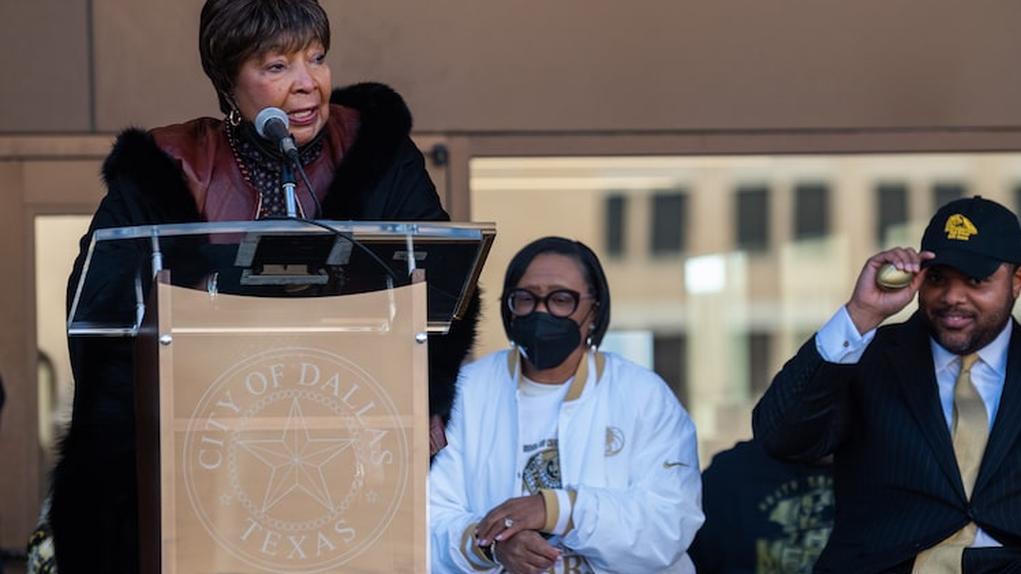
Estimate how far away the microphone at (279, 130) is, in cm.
693.7
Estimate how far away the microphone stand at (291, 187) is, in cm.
683.4
